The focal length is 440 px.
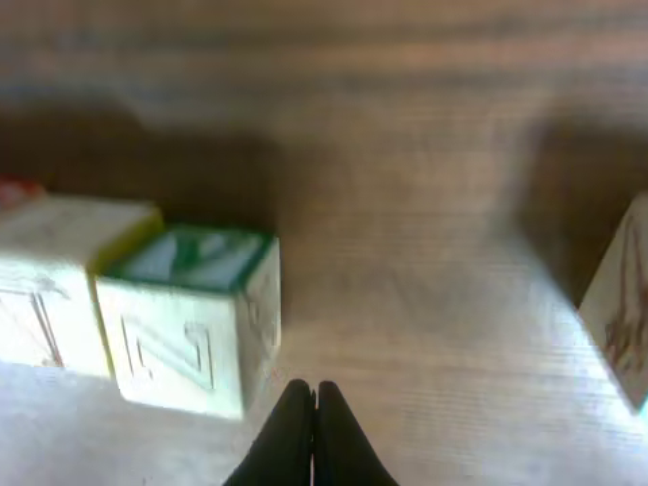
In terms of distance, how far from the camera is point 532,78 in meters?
0.083

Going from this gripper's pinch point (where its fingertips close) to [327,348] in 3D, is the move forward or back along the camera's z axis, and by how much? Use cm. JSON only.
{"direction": "forward", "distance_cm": 2.3}

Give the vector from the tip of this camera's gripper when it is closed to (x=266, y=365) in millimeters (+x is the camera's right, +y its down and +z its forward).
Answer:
(-11, -6, 9)

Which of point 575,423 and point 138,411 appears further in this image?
point 138,411

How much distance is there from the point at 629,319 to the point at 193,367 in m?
0.083

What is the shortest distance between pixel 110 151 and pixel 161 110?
0.018 metres

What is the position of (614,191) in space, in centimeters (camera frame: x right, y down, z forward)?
(5.8, -1.0, 8.8)

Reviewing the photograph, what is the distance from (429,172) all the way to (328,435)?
0.183 ft

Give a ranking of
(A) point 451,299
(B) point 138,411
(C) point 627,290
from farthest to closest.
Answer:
(B) point 138,411 > (A) point 451,299 > (C) point 627,290

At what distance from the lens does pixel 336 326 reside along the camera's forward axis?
11.4 centimetres

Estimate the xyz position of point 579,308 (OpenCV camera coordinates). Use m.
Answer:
(0.058, 0.015, 0.100)

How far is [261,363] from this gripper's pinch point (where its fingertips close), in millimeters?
14

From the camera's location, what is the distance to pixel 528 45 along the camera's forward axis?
0.081m

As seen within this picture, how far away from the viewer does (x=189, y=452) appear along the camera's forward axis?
146 millimetres

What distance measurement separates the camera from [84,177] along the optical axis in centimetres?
10.9

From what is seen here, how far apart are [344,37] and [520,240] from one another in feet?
0.185

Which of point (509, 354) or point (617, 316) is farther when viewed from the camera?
point (509, 354)

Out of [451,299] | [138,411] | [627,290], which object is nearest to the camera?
[627,290]

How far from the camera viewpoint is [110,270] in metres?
0.087

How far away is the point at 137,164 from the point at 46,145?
2.5cm

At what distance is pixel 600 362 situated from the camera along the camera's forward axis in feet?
0.344

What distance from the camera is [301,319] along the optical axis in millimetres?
115

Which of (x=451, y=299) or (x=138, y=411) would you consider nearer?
(x=451, y=299)

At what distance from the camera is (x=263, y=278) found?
9.7cm

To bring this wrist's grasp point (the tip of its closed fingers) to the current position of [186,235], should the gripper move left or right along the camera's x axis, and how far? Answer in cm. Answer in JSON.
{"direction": "left", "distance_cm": 2.9}

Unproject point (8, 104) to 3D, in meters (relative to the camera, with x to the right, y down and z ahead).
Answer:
(-0.078, -0.034, 0.104)

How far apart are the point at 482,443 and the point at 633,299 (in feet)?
0.205
